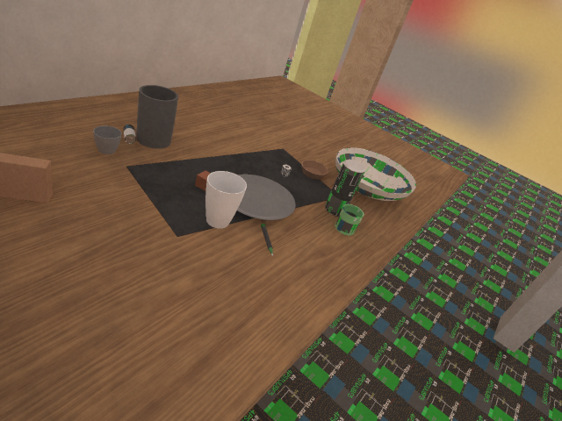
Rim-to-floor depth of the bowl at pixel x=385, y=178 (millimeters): 57 millimetres
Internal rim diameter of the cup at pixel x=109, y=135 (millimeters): 55 millimetres
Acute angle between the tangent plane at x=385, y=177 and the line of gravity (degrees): 58 deg
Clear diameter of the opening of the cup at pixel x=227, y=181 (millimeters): 74 millimetres
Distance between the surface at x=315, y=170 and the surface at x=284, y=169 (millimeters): 121 millimetres
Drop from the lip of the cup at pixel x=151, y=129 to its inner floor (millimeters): 122 millimetres
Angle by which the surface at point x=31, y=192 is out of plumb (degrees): 0 deg
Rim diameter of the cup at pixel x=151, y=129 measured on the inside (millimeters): 79 millimetres
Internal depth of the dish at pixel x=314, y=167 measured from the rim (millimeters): 18 millimetres
